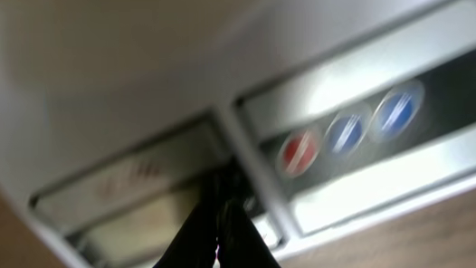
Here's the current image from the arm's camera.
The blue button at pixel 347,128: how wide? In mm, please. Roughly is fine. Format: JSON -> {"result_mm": 10}
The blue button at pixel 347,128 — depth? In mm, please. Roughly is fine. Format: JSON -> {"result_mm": 83}
